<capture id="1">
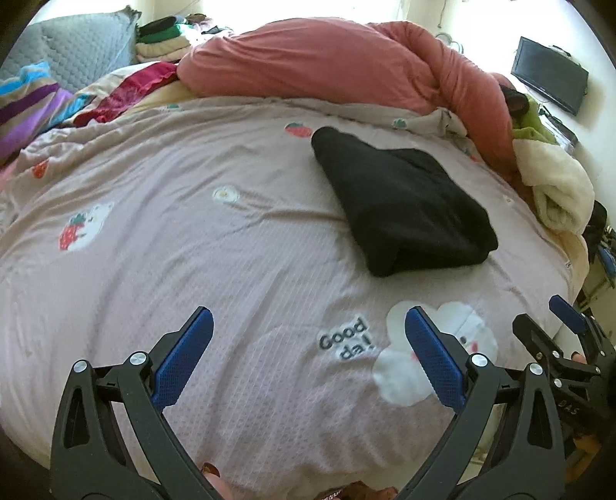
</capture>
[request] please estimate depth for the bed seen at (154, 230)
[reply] roughly 215 mm
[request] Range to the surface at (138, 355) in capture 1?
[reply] roughly 63 mm
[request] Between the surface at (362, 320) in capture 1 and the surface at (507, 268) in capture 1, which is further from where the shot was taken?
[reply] the surface at (507, 268) in capture 1
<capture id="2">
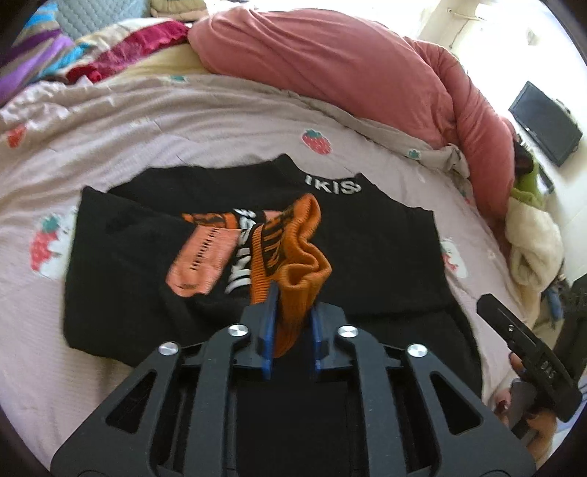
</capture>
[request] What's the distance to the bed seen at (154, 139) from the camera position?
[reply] roughly 254 mm
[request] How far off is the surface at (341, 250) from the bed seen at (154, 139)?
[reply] roughly 292 mm
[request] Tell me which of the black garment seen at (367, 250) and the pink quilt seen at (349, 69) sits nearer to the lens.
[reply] the black garment
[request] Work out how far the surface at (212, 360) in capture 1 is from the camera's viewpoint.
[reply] roughly 143 mm
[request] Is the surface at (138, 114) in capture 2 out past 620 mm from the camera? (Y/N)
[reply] N
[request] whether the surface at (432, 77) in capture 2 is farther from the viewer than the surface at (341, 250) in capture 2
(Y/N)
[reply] Y
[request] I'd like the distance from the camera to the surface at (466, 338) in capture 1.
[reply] roughly 177 mm
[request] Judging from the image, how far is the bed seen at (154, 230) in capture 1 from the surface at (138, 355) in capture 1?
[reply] roughly 191 mm
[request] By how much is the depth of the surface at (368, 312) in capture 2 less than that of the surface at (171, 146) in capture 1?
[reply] 132 mm
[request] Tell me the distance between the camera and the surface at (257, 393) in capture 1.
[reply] roughly 134 mm
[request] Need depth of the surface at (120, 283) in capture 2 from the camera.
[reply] roughly 130 mm
